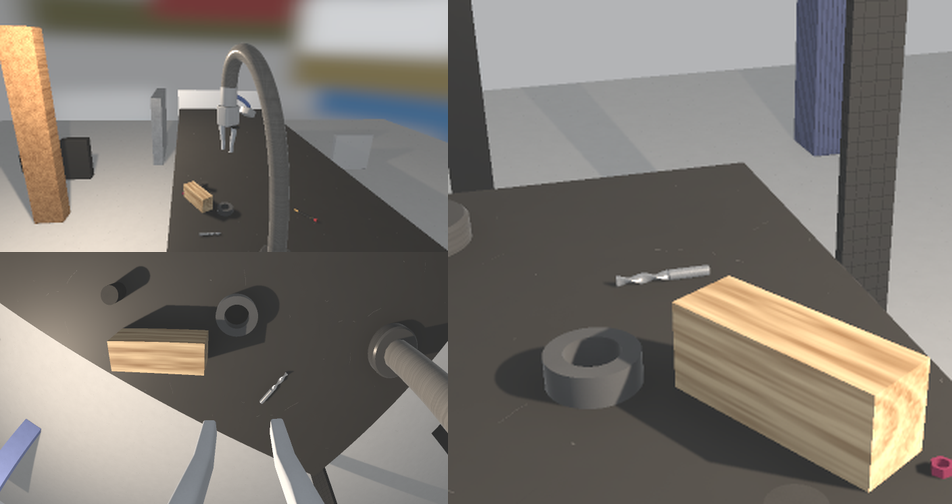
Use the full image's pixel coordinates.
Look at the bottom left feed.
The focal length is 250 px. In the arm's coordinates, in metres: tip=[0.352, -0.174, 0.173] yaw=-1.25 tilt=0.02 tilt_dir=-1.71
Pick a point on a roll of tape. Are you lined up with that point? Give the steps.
Roll of tape: pixel (232, 327)
Going straight down, the gripper lands at: (237, 315)
Gap right in the picture ≈ -0.006 m
Gap up in the picture ≈ -0.012 m
Picture right, in the arm's axes = (cos(yaw), sin(yaw)) = (cos(-1.25), sin(-1.25)) = (0.315, -0.949)
Picture up, in the arm's axes = (-sin(yaw), cos(yaw)) = (0.949, 0.315)
Move = gap right * picture right + gap up * picture up = -0.006 * (0.315, -0.949) + (-0.012) * (0.949, 0.315) = (-0.013, 0.002) m
Goal = tip + move = (0.352, -0.174) + (-0.013, 0.002) = (0.339, -0.172) m
Length of the move = sqrt((-0.013)^2 + 0.002^2) = 0.013 m
Lined up (within 0.02 m)? 0.013 < 0.02, so yes
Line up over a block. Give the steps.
Block: pixel (159, 350)
Going straight down, the gripper lands at: (237, 315)
Gap right in the picture ≈ -0.096 m
Gap up in the picture ≈ -0.026 m
Picture right, in the arm's axes = (cos(yaw), sin(yaw)) = (cos(-1.25), sin(-1.25)) = (0.315, -0.949)
Picture up, in the arm's axes = (-sin(yaw), cos(yaw)) = (0.949, 0.315)
Move = gap right * picture right + gap up * picture up = -0.096 * (0.315, -0.949) + (-0.026) * (0.949, 0.315) = (-0.055, 0.083) m
Goal = tip + move = (0.352, -0.174) + (-0.055, 0.083) = (0.297, -0.091) m
Length of the move = sqrt((-0.055)^2 + 0.083^2) = 0.100 m
Lined up already (within 0.02 m)? 0.100 >= 0.02, so no
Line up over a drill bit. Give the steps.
Drill bit: pixel (272, 389)
Going straight down, the gripper lands at: (237, 315)
Gap right in the picture ≈ 0.051 m
Gap up in the picture ≈ -0.115 m
Picture right, in the arm's axes = (cos(yaw), sin(yaw)) = (cos(-1.25), sin(-1.25)) = (0.315, -0.949)
Picture up, in the arm's axes = (-sin(yaw), cos(yaw)) = (0.949, 0.315)
Move = gap right * picture right + gap up * picture up = 0.051 * (0.315, -0.949) + (-0.115) * (0.949, 0.315) = (-0.093, -0.085) m
Goal = tip + move = (0.352, -0.174) + (-0.093, -0.085) = (0.259, -0.259) m
Length of the move = sqrt((-0.093)^2 + (-0.085)^2) = 0.126 m
Lined up already (within 0.02 m)? 0.126 >= 0.02, so no
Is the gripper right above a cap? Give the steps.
Cap: pixel (113, 293)
Going straight down, the gripper lands at: (237, 315)
Gap right in the picture ≈ -0.158 m
Gap up in the picture ≈ 0.048 m
Picture right, in the arm's axes = (cos(yaw), sin(yaw)) = (cos(-1.25), sin(-1.25)) = (0.315, -0.949)
Picture up, in the arm's axes = (-sin(yaw), cos(yaw)) = (0.949, 0.315)
Move = gap right * picture right + gap up * picture up = -0.158 * (0.315, -0.949) + 0.048 * (0.949, 0.315) = (-0.004, 0.165) m
Goal = tip + move = (0.352, -0.174) + (-0.004, 0.165) = (0.348, -0.009) m
Length of the move = sqrt((-0.004)^2 + 0.165^2) = 0.165 m
Lined up (within 0.02 m)? 0.165 >= 0.02, so no
